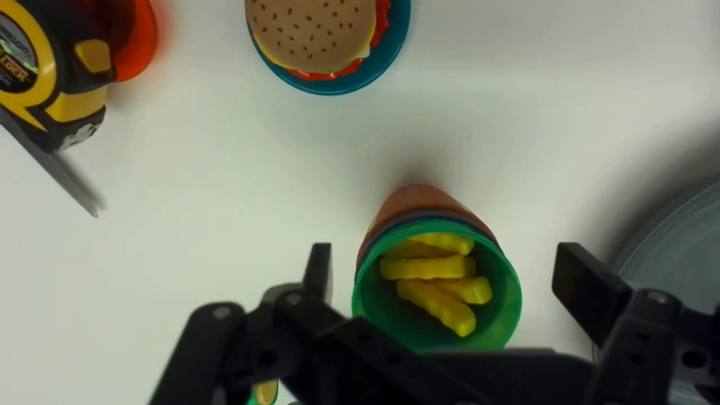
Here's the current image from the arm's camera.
[request] Quick one: how much further out is pixel (313, 227) than pixel (576, 28), in cm? Number only.
[reply] 6.0
[request] Please estimate how far pixel (182, 79) lies from the yellow fries located at (427, 268). Answer in cm. Number only.
[reply] 20.4
[request] When you look at this picture and think about how far things are from the camera, which would you say is nearer, pixel (243, 43) or the yellow fries located at (427, 268)?
[reply] yellow fries located at (427, 268)
[request] What's the camera depth reading for pixel (188, 185), in cm? Number only.
[reply] 30.6
[request] What is the distance between pixel (199, 134) and pixel (576, 28), measured point to point, in cm? Number only.
[reply] 25.5
